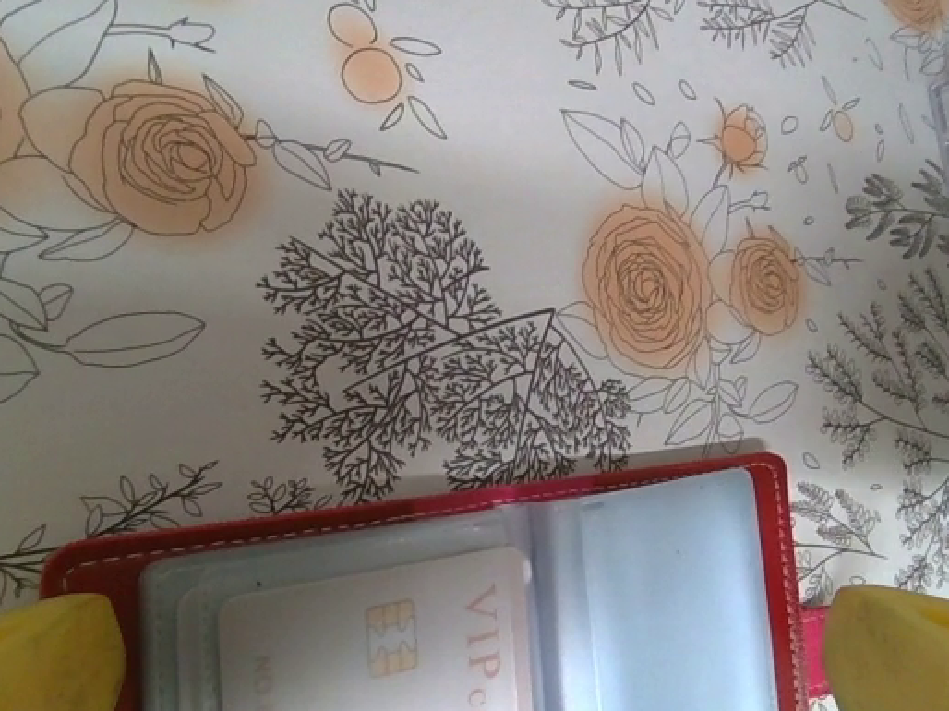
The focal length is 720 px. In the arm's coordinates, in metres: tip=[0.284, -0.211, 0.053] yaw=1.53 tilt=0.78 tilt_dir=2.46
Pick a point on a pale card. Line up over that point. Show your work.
Pale card: at (373, 682)
Spot straight below the gripper: (382, 590)
Error right in the image ~ -0.001 m
Error up in the image ~ -0.015 m
Image right, in the arm's axes = (cos(yaw), sin(yaw)) = (cos(1.53), sin(1.53)) = (0.041, 0.999)
Image up, in the arm's axes = (-sin(yaw), cos(yaw)) = (-0.999, 0.041)
Move = error right * image right + error up * image up = -0.001 * (0.041, 0.999) + (-0.015) * (-0.999, 0.041) = (0.015, -0.002) m
Target = tip + move = (0.284, -0.211) + (0.015, -0.002) = (0.299, -0.213) m
Distance to move = sqrt(0.015**2 + (-0.002)**2) = 0.015 m
Already lined up (within 0.02 m)? 0.015 < 0.02, so yes
